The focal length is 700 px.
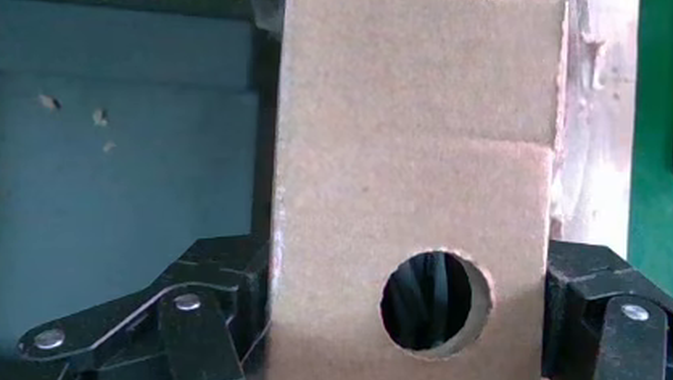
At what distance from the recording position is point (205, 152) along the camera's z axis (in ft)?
1.426

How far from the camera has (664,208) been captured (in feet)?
3.567

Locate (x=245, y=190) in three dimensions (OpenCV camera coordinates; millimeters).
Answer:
(-56, 1, 440)

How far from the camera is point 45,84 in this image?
0.419m

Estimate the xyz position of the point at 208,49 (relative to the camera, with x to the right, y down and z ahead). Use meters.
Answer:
(-0.076, -0.084, 0.423)

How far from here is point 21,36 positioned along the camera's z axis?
405mm

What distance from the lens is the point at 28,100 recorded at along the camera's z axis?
41.8cm

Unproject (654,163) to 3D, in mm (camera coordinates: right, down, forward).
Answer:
(495, -41, 1078)

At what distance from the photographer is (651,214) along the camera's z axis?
1.086m

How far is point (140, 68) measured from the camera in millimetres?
418

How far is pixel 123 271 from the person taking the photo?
432mm

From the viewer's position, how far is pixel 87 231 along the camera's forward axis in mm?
428
